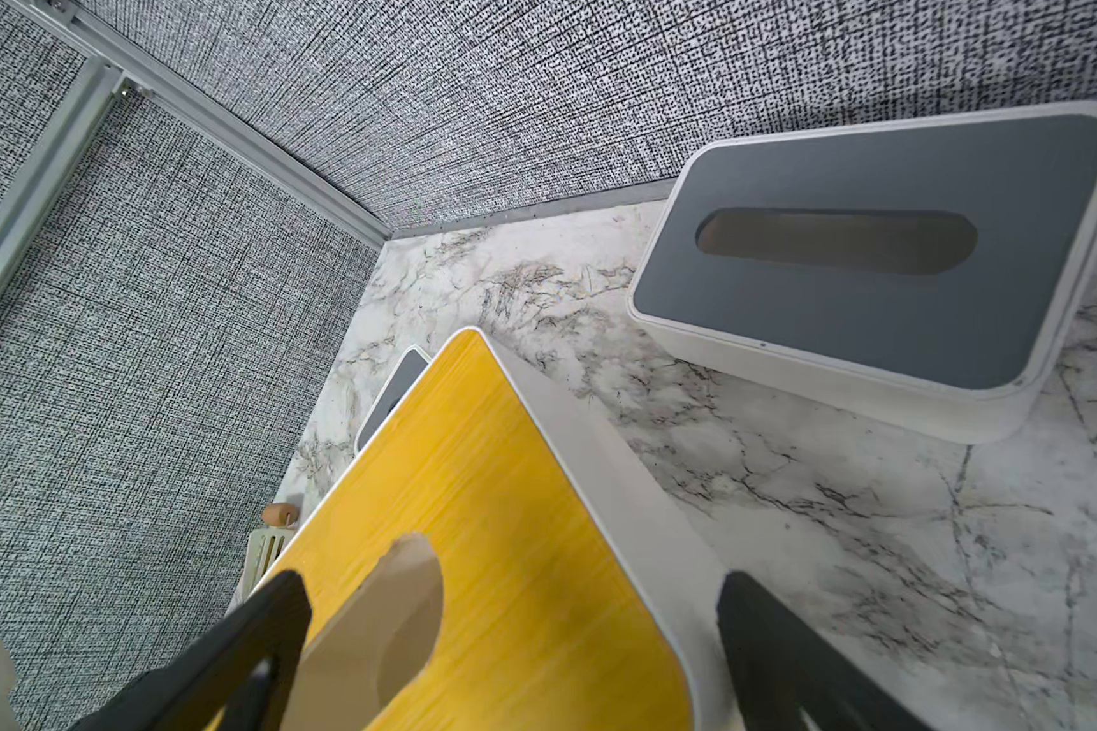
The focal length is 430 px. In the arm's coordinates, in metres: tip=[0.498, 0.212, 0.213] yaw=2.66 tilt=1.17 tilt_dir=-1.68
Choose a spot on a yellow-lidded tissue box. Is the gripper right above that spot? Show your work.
Yellow-lidded tissue box: at (500, 518)
Spot straight below the gripper: (550, 607)
Error right in the image: about -0.014 m
Error up in the image: about 0.021 m
Image right, in the arm's axes = (cos(yaw), sin(yaw)) = (cos(2.66), sin(2.66)) = (-0.886, 0.463)
Image up, in the arm's axes = (-sin(yaw), cos(yaw)) = (-0.463, -0.886)
Move = error right * image right + error up * image up = -0.014 * (-0.886, 0.463) + 0.021 * (-0.463, -0.886) = (0.003, -0.025) m
Goal = tip + move = (0.498, 0.212) + (0.003, -0.025) = (0.501, 0.187) m
Length of the move = sqrt(0.003^2 + (-0.025)^2) = 0.025 m
Lined up (within 0.02 m)? 0.025 >= 0.02, so no
